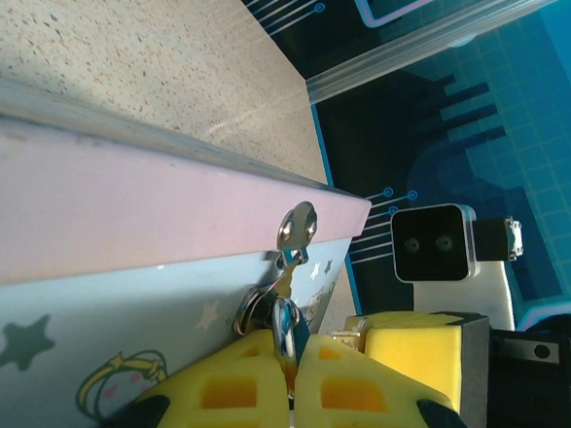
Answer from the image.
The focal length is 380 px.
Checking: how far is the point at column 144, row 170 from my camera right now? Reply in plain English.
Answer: The point at column 144, row 170 lies at roughly 4.7 cm from the camera.
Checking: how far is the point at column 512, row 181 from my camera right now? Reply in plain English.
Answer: The distance between the lens and the point at column 512, row 181 is 60.9 cm.
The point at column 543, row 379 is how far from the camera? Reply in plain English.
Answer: The range from the camera to the point at column 543, row 379 is 16.4 cm.
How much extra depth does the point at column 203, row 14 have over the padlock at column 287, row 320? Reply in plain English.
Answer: Seen from the camera, the point at column 203, row 14 lies further off than the padlock at column 287, row 320 by about 33.8 cm.
